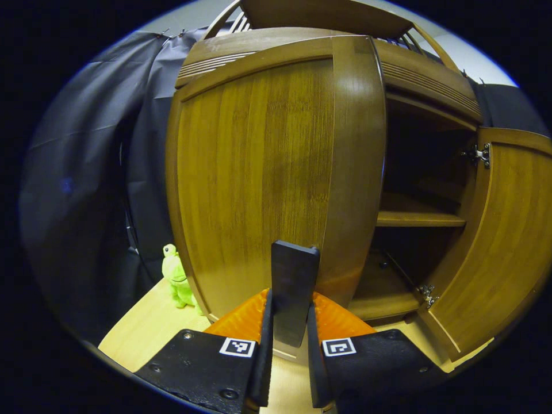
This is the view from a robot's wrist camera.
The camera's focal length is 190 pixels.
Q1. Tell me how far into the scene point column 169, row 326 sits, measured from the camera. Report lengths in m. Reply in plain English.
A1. I'd say 0.353 m.

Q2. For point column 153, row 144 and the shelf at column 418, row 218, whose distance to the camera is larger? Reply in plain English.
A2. It would be point column 153, row 144.

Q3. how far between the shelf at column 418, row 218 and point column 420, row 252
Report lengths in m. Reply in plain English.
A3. Around 0.252 m, point to point.

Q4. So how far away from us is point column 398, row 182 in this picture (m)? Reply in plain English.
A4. I'd say 0.474 m.

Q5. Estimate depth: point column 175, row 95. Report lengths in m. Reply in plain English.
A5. Roughly 0.187 m from the viewpoint.

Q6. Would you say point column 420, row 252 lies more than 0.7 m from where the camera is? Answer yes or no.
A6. No.

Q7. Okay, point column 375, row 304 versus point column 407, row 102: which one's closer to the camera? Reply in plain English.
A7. Point column 407, row 102, by the look of it.

